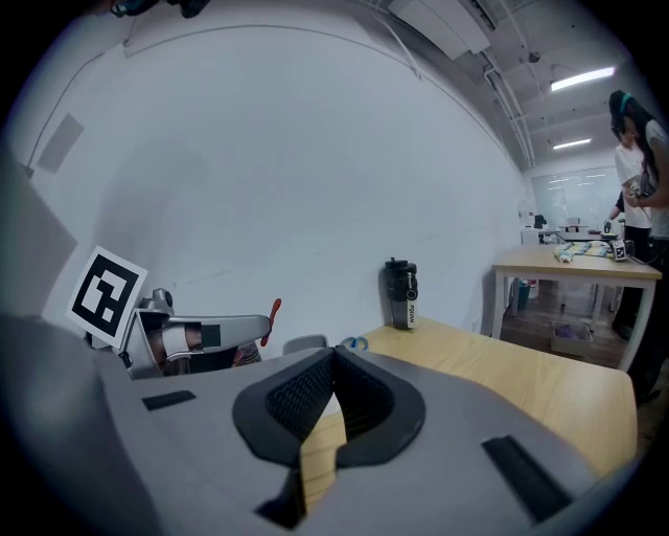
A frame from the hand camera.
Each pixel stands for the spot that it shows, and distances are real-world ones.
**Question:** What distance separates pixel [314, 157] from pixel [223, 157]? A rough figure will do. Reply in plain English.
**Answer:** Around 222 mm.

**Question:** which one closer to camera, pixel [315, 405] or pixel [223, 157]? Reply in plain English.
**Answer:** Pixel [315, 405], by the look of it.

**Question:** the depth at pixel [367, 310]? A rough figure will do. Reply in plain English.
**Answer:** About 427 mm.

**Question:** Say how far pixel [370, 336] is from pixel [289, 265]. A rough figure will do. Reply in plain English.
**Answer:** Estimated: 287 mm.

